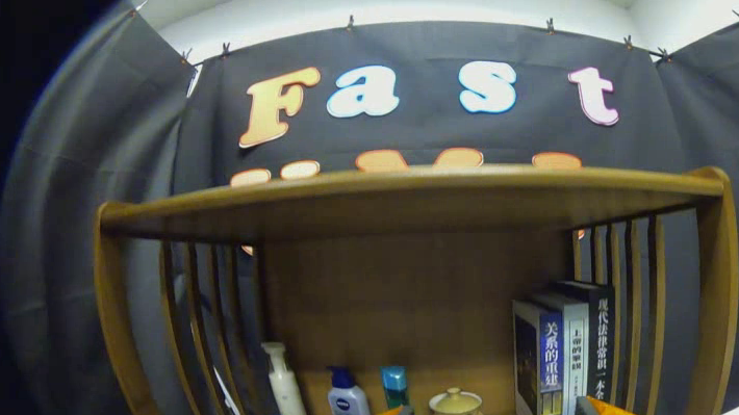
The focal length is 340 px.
What's the z-distance of point 708,153 from the camera? 761 millimetres
What depth would a depth sensor at the camera report for point 388,357? 539 millimetres
Along the viewing direction, how far away is point 287,107? 1050 millimetres
Find the depth of point 608,344. 312 millimetres
So which is further, point 382,315 or point 244,75? point 244,75
